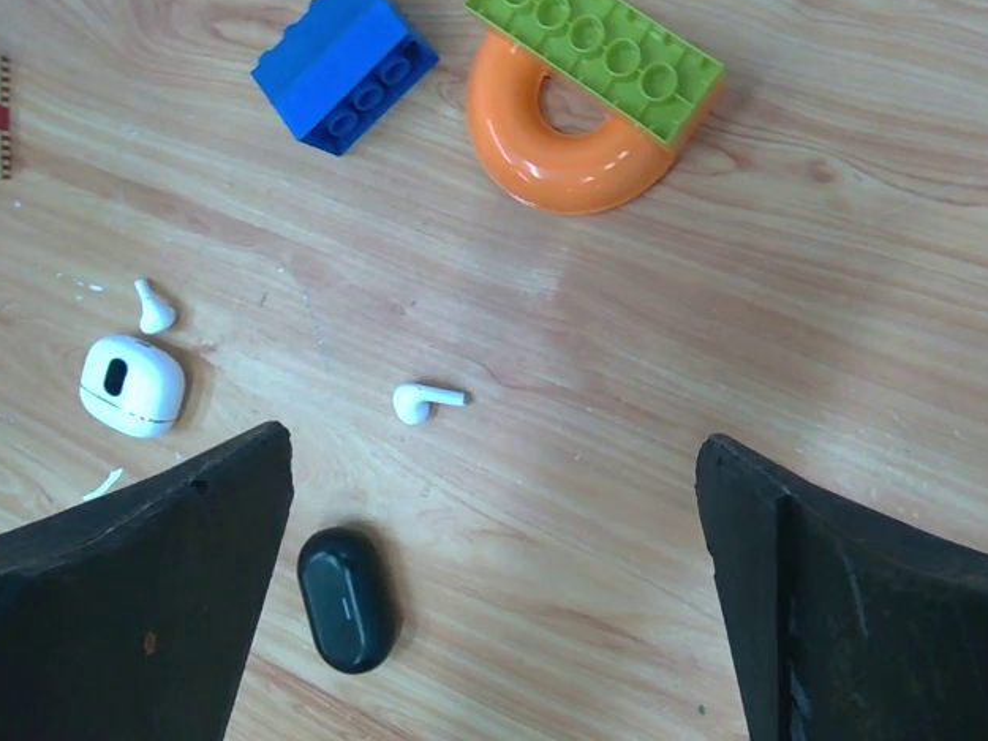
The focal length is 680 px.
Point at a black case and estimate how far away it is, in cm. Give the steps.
Pixel: (345, 596)
Edge pixels: (329, 528), (365, 672)
Apparent size = sqrt((365 - 329)**2 + (672 - 528)**2) = 148 px
Real size ~ 6.6 cm
Distance from the camera = focal length * real size / apparent size = 680 * 6.6 / 148 = 30.3 cm
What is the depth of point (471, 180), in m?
0.29
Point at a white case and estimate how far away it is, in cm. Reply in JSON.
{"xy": [133, 384], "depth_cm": 32.4}
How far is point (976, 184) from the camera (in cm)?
23.8
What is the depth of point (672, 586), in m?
0.28
